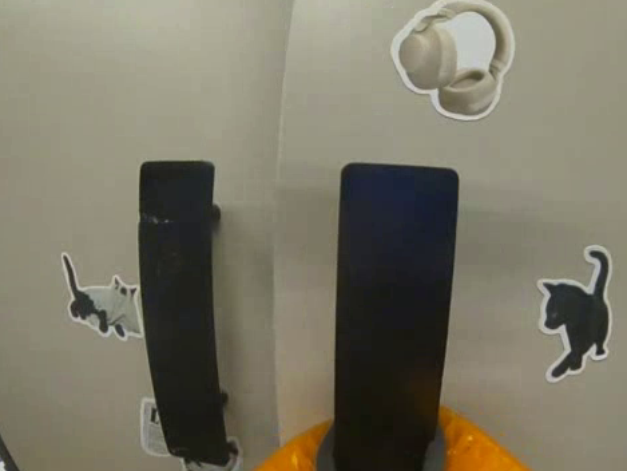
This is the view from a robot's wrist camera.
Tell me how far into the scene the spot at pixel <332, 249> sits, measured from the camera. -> 15.7 cm
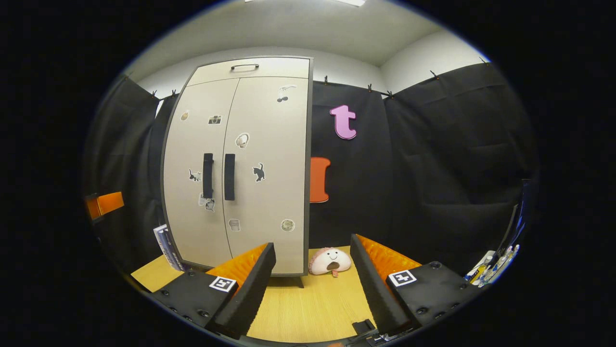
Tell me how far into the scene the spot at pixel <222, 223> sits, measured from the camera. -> 42.4 cm
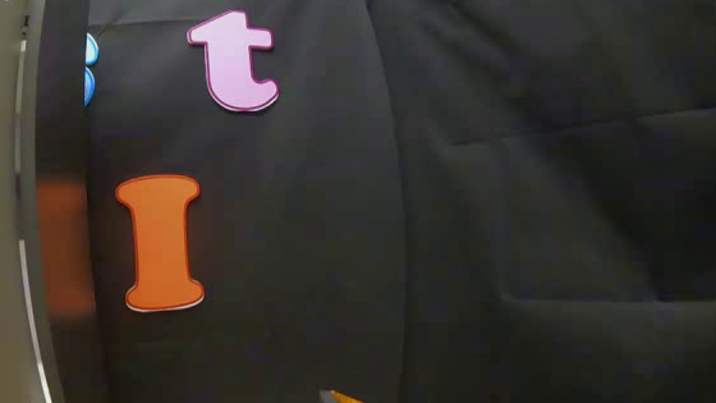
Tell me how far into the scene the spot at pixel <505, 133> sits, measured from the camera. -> 86.1 cm
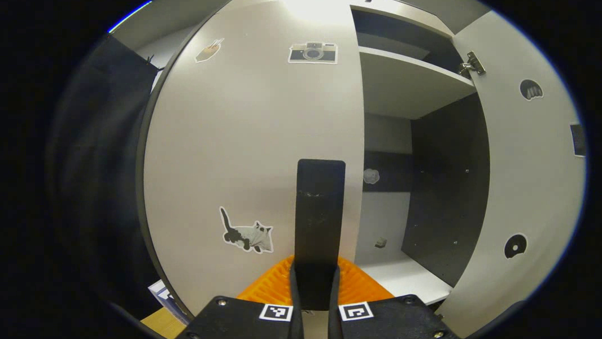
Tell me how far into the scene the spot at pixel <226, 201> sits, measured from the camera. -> 16.0 cm
